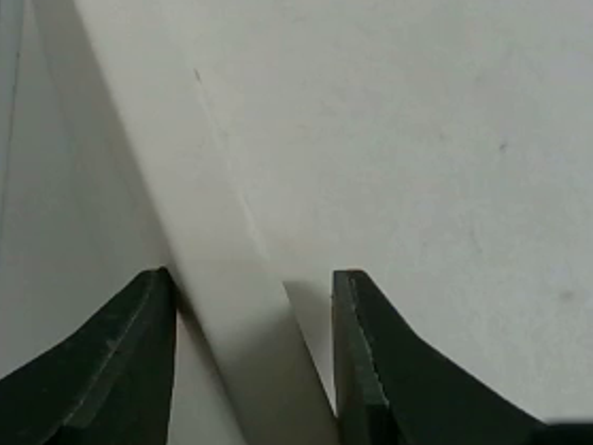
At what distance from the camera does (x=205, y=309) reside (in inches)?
5.15

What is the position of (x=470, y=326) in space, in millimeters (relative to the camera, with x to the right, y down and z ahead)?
(37, 22, 180)

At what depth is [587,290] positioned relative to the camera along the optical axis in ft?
0.613

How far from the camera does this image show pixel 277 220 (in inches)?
6.99

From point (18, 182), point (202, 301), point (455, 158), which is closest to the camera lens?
point (202, 301)

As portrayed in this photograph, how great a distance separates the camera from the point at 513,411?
8.3 centimetres

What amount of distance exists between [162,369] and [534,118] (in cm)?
10.5

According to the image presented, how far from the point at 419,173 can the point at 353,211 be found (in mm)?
18

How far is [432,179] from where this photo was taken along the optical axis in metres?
0.184

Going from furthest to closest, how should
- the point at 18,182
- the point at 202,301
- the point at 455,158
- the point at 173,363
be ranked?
1. the point at 18,182
2. the point at 455,158
3. the point at 173,363
4. the point at 202,301

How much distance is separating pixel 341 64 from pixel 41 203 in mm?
240

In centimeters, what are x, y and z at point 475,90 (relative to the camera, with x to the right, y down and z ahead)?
(4.1, -3.0, 19.0)

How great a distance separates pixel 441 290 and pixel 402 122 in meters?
0.038

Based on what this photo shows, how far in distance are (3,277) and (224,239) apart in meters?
0.274

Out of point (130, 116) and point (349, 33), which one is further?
point (349, 33)

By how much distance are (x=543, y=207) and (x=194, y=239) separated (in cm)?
9.1

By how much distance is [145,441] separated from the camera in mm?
123

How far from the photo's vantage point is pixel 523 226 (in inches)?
7.33

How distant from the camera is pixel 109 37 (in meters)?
0.135

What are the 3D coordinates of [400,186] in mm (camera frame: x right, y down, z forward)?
(23, -8, 183)

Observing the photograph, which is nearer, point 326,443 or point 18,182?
point 326,443

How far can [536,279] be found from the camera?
0.185 meters

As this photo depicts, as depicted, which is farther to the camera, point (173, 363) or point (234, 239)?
point (173, 363)
